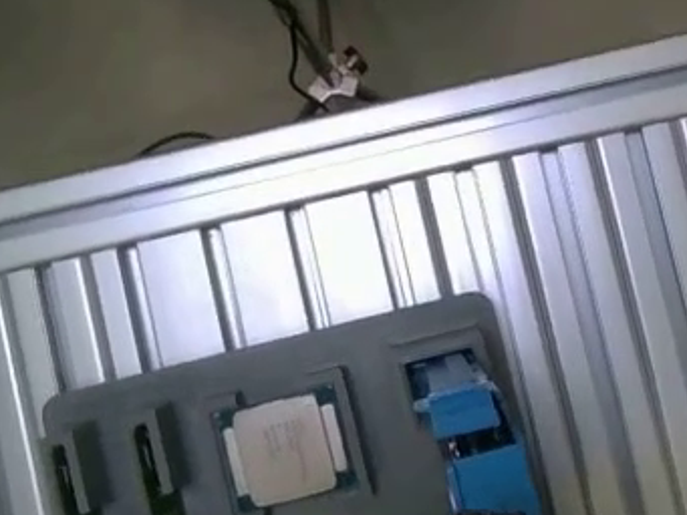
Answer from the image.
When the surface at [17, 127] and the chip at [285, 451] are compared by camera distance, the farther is the surface at [17, 127].
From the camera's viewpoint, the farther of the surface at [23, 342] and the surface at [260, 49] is the surface at [260, 49].
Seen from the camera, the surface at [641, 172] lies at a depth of 353 mm.
